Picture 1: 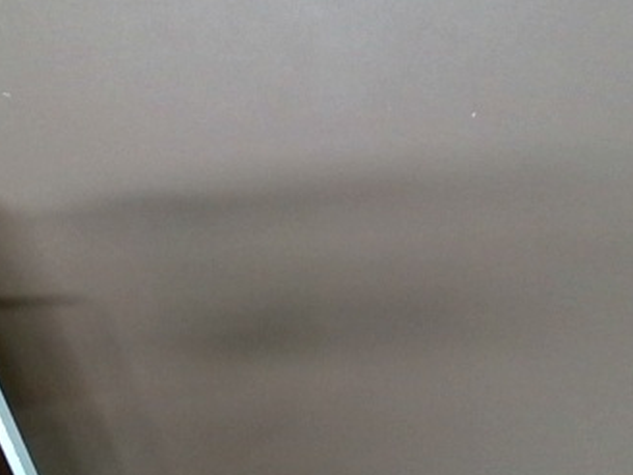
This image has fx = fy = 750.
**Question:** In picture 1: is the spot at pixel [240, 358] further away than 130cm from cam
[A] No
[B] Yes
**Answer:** [A]

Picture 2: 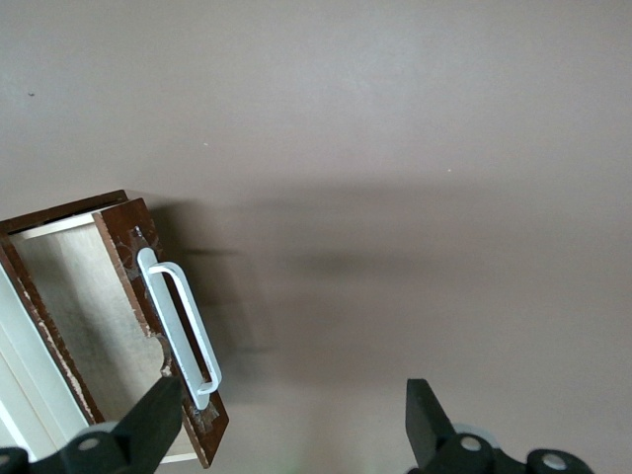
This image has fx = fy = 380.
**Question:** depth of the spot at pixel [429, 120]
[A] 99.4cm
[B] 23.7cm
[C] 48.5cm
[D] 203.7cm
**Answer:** [C]

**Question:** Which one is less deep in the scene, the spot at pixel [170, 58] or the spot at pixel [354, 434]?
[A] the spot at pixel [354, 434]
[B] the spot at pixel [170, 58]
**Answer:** [B]

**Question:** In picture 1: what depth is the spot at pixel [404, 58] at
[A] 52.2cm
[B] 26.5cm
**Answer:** [A]

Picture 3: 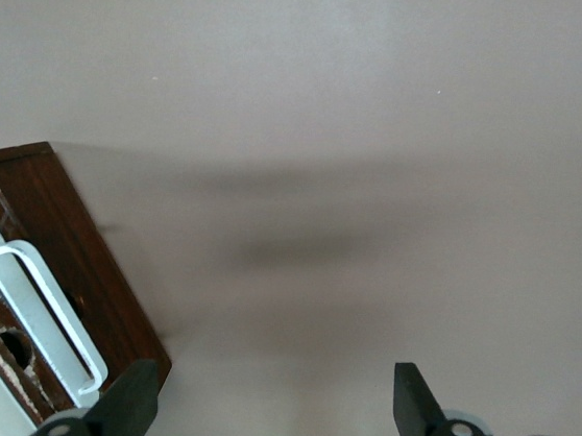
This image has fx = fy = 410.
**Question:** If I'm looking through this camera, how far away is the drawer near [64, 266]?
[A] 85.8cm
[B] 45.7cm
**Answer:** [B]

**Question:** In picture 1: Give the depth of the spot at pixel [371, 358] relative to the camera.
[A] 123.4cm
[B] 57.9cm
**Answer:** [B]

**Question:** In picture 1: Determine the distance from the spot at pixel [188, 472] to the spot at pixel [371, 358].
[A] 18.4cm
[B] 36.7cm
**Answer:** [A]

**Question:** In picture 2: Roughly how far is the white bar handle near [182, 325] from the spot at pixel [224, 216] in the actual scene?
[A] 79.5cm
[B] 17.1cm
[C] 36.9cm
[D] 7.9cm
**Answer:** [B]

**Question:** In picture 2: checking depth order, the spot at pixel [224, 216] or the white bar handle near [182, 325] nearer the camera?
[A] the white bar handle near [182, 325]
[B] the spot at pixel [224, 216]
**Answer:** [A]

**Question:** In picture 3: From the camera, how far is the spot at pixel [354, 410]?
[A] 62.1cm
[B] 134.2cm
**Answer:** [A]

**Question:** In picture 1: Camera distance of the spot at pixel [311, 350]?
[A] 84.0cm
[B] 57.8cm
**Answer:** [B]

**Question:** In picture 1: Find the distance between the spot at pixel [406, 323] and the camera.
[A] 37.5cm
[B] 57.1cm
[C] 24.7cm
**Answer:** [B]

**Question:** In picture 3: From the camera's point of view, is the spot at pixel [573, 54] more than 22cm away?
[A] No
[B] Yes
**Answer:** [B]

